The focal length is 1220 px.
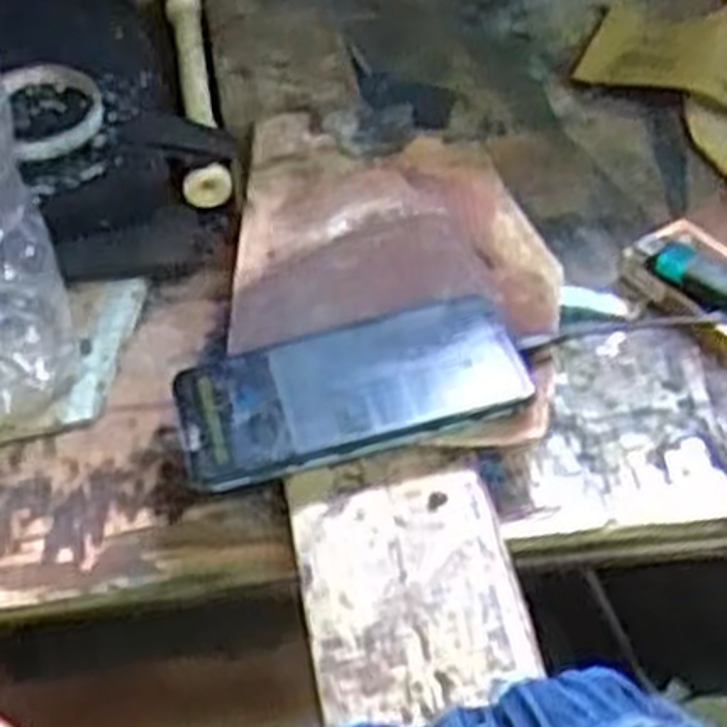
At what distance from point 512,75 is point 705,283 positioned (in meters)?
0.253

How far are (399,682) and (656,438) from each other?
0.655 feet

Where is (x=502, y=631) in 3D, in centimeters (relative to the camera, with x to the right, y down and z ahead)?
(6.0, 11.5, 55.0)

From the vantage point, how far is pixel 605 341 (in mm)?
683

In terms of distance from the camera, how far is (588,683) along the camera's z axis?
511 millimetres

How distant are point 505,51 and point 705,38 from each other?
0.462ft

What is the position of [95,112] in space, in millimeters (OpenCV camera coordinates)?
(-173, -161, 771)

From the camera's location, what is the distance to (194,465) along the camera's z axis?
0.580 m

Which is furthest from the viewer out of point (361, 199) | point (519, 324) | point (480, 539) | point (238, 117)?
point (238, 117)

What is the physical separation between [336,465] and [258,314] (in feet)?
0.329

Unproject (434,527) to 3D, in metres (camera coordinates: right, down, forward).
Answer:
(0.033, 0.075, 0.578)

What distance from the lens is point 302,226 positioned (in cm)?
69.4

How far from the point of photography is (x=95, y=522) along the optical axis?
61.7 centimetres

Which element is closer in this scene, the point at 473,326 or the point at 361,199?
the point at 473,326

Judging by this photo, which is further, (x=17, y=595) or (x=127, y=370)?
(x=127, y=370)

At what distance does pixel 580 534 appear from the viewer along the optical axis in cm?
61.6

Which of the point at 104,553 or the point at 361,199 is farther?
the point at 361,199

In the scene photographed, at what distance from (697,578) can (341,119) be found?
81.0cm

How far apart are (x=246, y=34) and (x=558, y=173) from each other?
23.8cm

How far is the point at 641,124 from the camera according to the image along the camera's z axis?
31.92 inches

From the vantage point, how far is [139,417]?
2.158ft

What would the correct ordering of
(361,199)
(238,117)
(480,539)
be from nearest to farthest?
(480,539) < (361,199) < (238,117)

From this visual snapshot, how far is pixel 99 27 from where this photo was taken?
832 mm
